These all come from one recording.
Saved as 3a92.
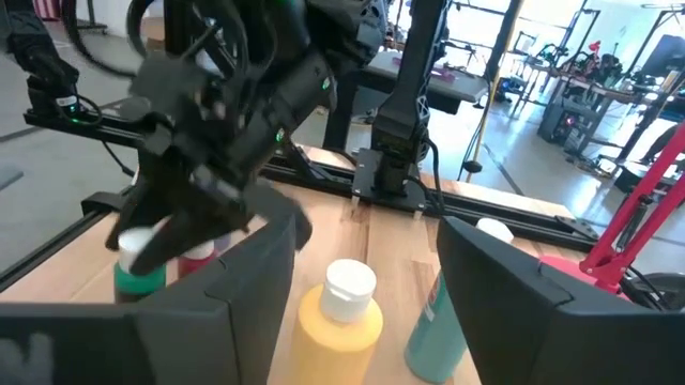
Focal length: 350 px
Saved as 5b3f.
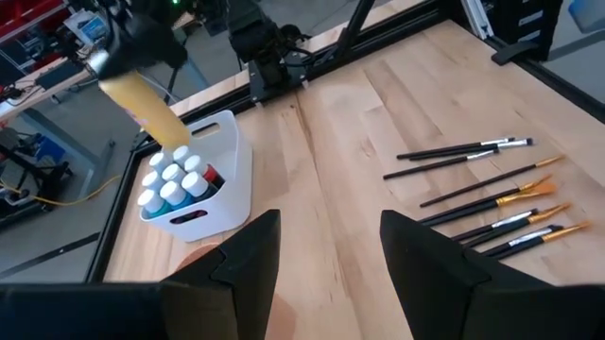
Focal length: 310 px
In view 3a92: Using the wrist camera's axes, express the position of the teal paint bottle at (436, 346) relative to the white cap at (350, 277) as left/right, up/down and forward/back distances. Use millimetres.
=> 78 mm to the right, 88 mm down and 115 mm forward
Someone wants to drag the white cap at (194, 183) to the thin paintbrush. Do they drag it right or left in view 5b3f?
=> Right
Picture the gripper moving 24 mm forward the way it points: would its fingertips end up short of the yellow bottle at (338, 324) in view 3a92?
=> Yep
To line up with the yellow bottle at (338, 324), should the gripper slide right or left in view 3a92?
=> Left
